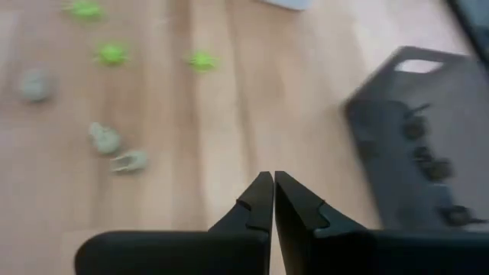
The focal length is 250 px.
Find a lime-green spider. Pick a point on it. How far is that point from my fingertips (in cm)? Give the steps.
Where the fingertips would meet: at (271, 180), depth ≈ 10.9 cm
Lime-green spider: at (202, 62), depth ≈ 24.1 cm
Ahead = object depth − fingertip depth = 24.1 − 10.9 = 13.2 cm
Right of the fingertips ≈ -5.4 cm
Down from the fingertips ≈ -9.2 cm
Distance = √(ahead² + right² + down²) = √(13.2² + (-5.4)² + (-9.2)²) = 17.0 cm
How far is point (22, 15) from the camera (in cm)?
19.9
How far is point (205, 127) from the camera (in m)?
0.219
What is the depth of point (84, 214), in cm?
16.4
